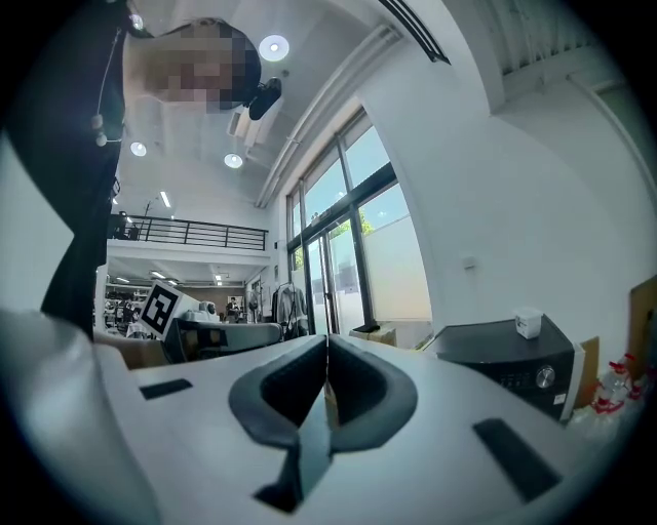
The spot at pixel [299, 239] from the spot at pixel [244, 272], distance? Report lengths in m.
I'd say 2.96 metres.
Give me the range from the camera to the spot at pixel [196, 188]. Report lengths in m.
I'd estimate 3.68 metres.
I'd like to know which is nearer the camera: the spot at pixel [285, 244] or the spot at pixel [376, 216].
That's the spot at pixel [376, 216].
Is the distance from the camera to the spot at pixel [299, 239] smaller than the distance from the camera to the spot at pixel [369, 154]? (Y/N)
N.
